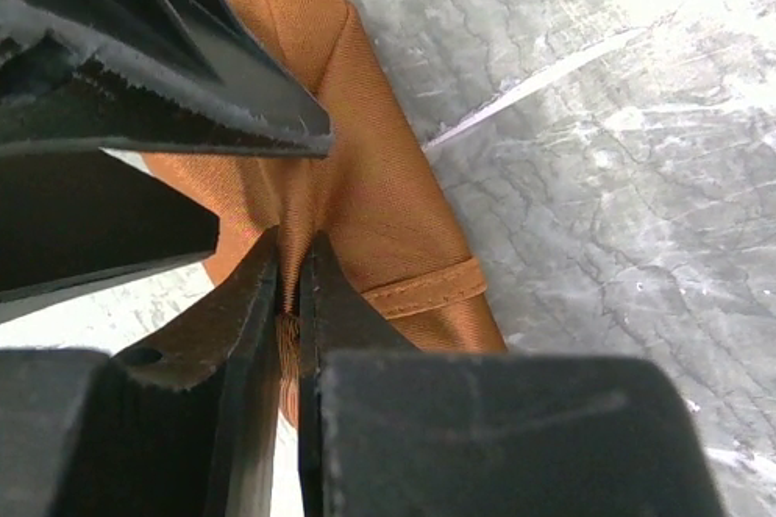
Q: Which way, and how far, should the hand shift sideways to be centered on the cloth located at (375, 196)?
a) 2 centimetres right b) 2 centimetres left
A: a
Q: Would moving the gripper 3 centimetres in its pointing direction leave it still before the cloth?
a) No b) Yes
A: a
